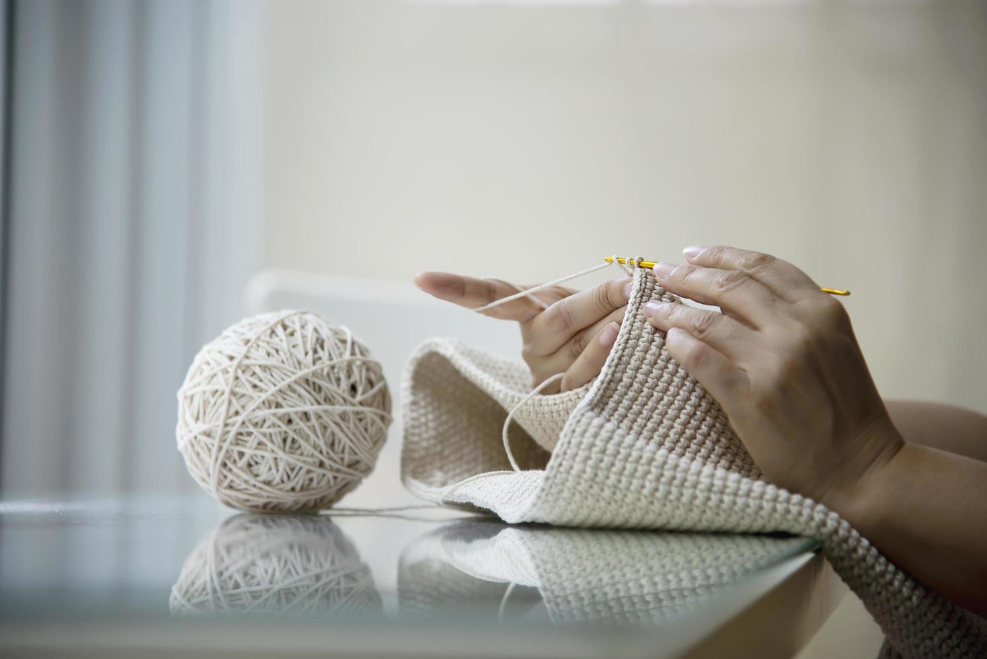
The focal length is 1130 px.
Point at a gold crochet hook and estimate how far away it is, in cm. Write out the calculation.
Location: (653, 264)
Edges: (605, 259), (848, 292)
Size in the image = √((848 - 605)² + (292 - 259)²) = 245 px
True size ≈ 13.9 cm
Distance from the camera = focal length · true size / size in the image = 1130 · 13.9 / 245 = 64.1 cm
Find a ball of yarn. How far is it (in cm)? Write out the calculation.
Location: (282, 413)
Edges: (179, 449), (383, 378)
Size in the image = √((383 - 179)² + (449 - 378)²) = 216 px
True size ≈ 12.4 cm
Distance from the camera = focal length · true size / size in the image = 1130 · 12.4 / 216 = 64.9 cm
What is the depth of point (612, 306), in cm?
66.9
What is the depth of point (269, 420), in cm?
63.2
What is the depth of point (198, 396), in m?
0.649
